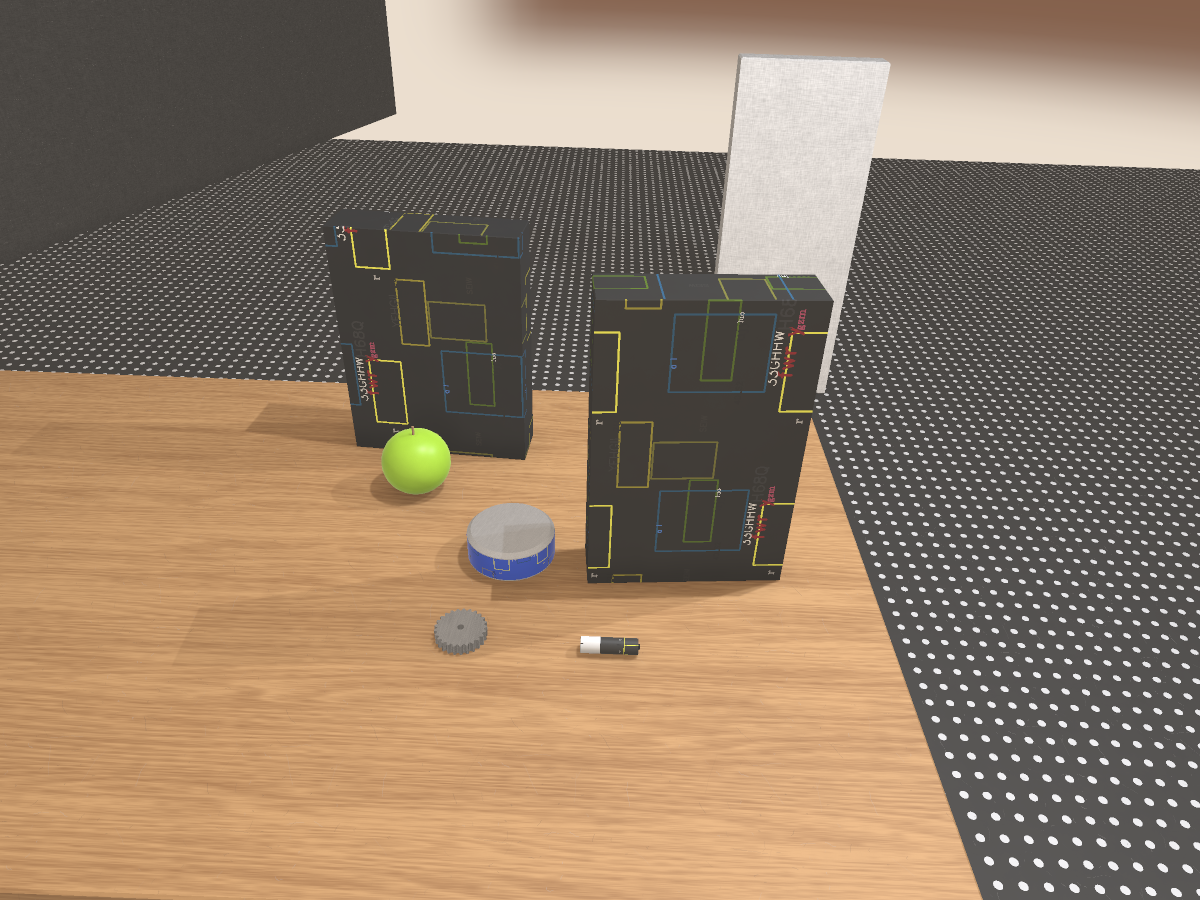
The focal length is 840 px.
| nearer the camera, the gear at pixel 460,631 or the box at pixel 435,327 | gear |
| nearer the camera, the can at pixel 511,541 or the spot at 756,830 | spot at 756,830 |
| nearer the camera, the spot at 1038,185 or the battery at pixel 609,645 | battery at pixel 609,645 |
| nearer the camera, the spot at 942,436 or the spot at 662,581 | spot at 662,581 |
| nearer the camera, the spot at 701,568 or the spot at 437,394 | spot at 701,568 |
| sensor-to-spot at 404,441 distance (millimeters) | 879 |
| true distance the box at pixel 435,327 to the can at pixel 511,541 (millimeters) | 252 |
